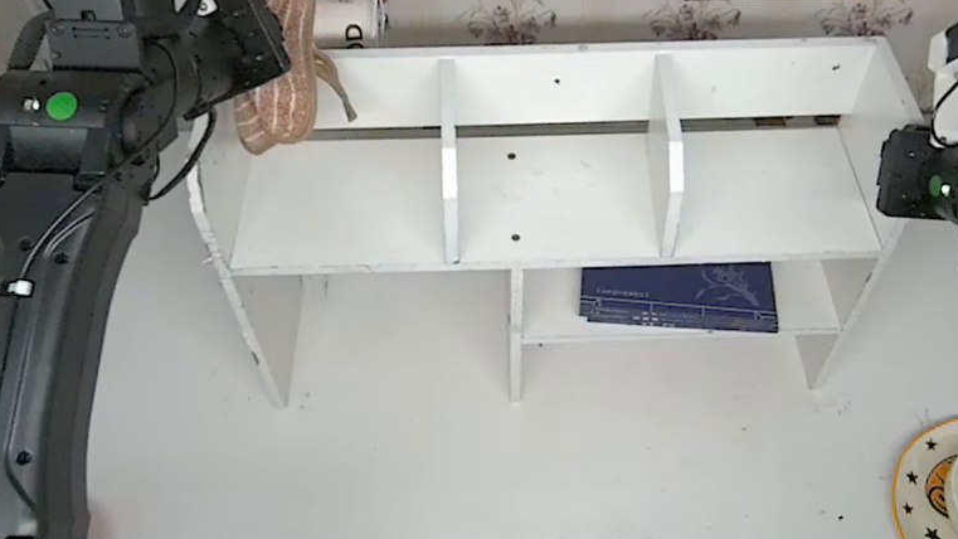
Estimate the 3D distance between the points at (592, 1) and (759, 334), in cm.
47.6
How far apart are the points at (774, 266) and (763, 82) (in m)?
0.208
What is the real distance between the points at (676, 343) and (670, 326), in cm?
14.1
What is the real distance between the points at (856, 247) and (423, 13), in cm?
61.1
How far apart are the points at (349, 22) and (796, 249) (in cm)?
50.0
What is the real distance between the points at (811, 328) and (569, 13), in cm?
51.0
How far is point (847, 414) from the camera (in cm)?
96.4
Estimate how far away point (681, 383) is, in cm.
97.7
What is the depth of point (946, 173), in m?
0.644
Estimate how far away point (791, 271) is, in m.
0.923
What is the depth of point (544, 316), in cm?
88.7
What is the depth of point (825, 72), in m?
0.812
